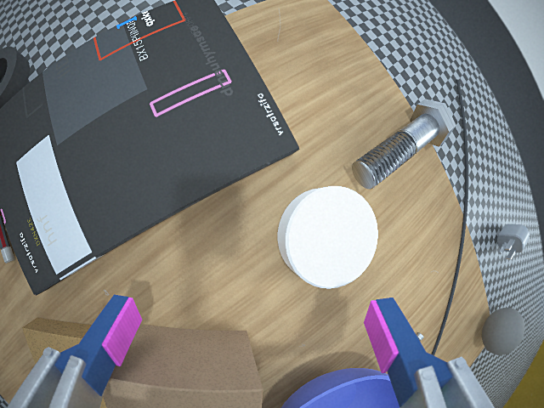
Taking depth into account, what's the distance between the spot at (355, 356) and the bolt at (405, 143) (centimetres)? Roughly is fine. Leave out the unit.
16
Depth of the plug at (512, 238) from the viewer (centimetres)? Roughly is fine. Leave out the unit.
18
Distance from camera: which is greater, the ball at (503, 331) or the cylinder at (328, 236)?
ball
